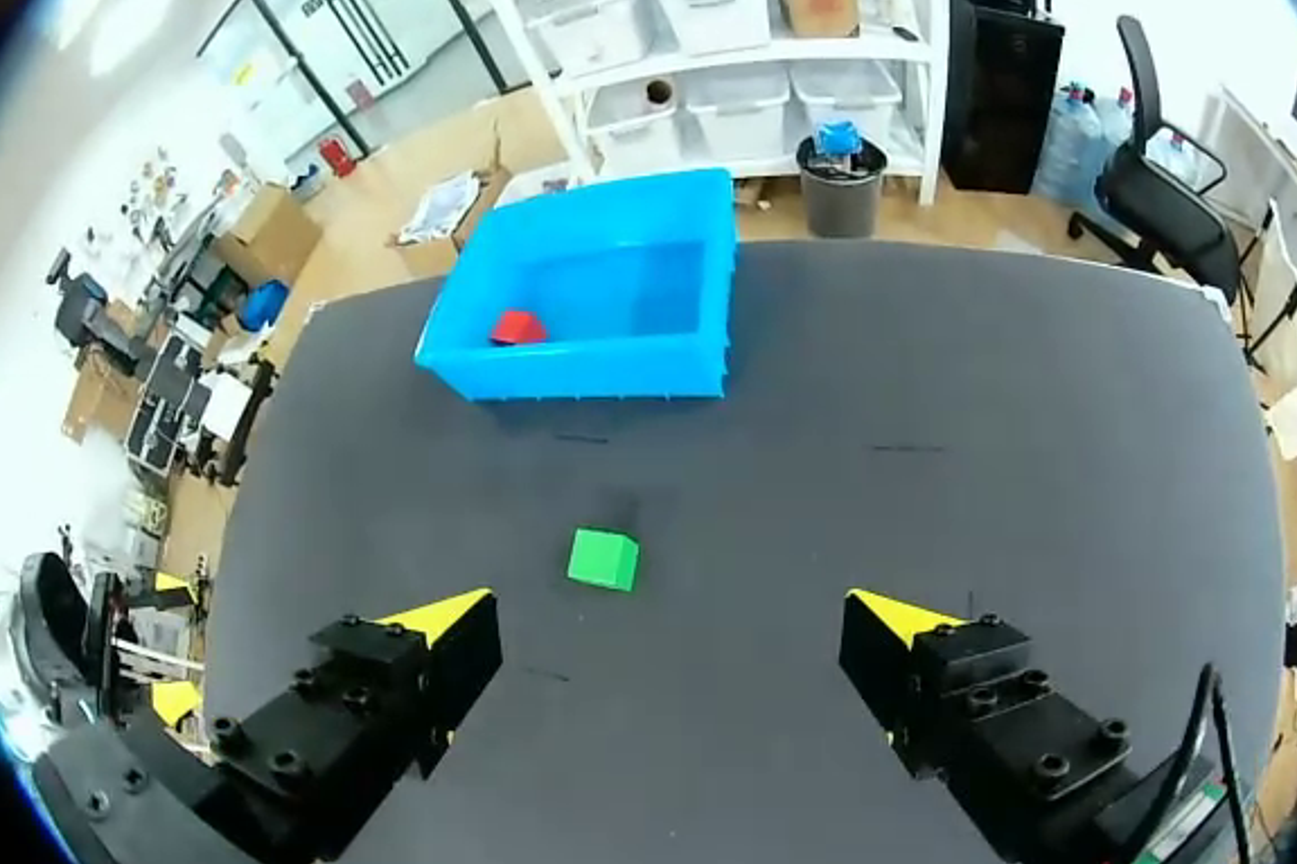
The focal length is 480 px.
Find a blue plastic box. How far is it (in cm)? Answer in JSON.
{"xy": [619, 265], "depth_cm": 39.2}
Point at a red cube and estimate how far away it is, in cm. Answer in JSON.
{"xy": [519, 328], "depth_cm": 34.8}
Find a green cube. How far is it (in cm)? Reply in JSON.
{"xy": [605, 558], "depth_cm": 25.8}
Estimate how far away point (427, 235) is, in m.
1.39
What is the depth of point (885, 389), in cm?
29.3
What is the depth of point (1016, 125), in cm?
99.3
